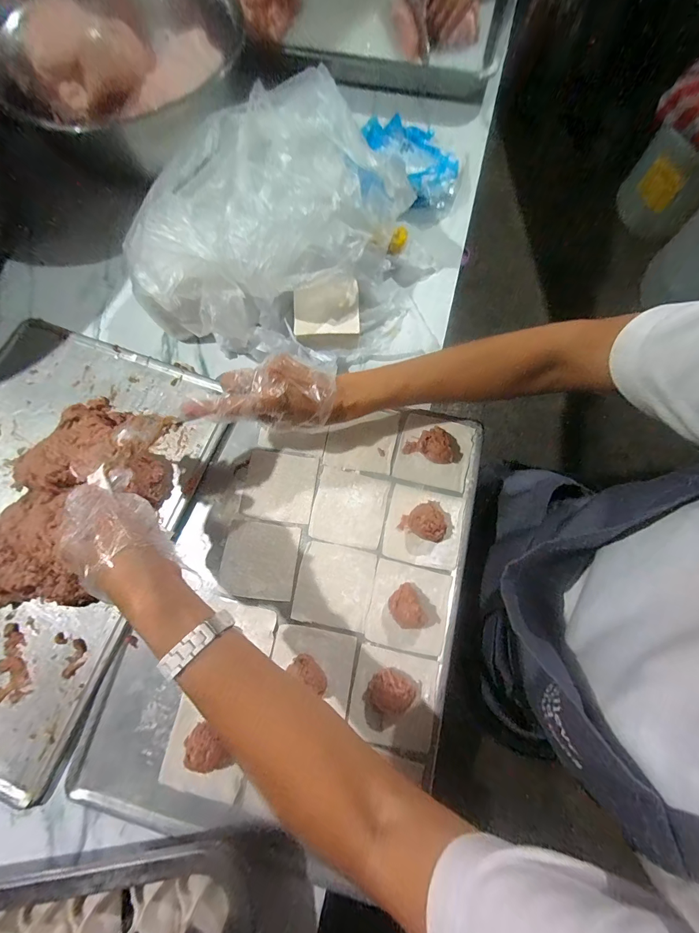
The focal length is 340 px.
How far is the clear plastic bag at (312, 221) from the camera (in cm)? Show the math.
Edges: (396, 118), (206, 338)
Physical span ≈ 34.5 cm
Span in pixels = √((396 − 206)² + (338 − 118)²) = 291 px
Depth = focal length × physical span ÷ span in pixels = 340 × 34.5 ÷ 291 = 40.3 cm
